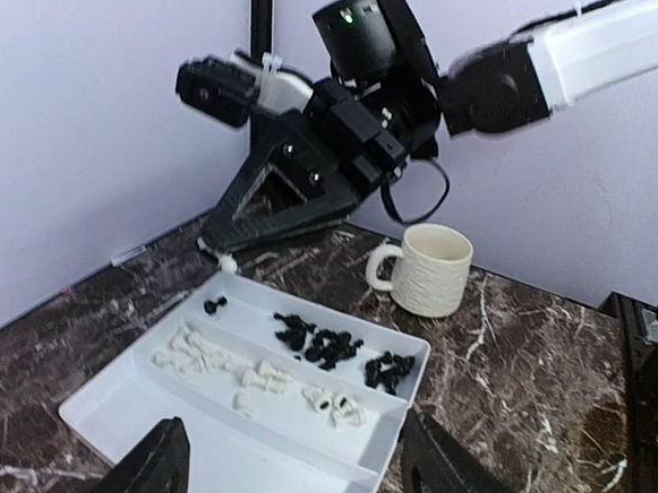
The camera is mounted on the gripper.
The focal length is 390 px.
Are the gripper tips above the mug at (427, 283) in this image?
No.
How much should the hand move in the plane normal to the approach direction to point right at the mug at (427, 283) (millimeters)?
In gripper coordinates, pointing the fingers straight at the mug at (427, 283) calls for a shift of 163 mm to the right and 147 mm down.
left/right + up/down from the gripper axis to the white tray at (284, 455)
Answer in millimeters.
The in-plane displacement from the gripper axis to the white tray at (284, 455) amounts to 4 mm to the left and 213 mm down.
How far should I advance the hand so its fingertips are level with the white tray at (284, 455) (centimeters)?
Counting only the direction the gripper points, the white tray at (284, 455) is ahead of the jaw tips by 13.3 cm.
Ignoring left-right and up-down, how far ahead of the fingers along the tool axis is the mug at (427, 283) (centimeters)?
To be level with the mug at (427, 283), the gripper must still advance 31.3 cm.
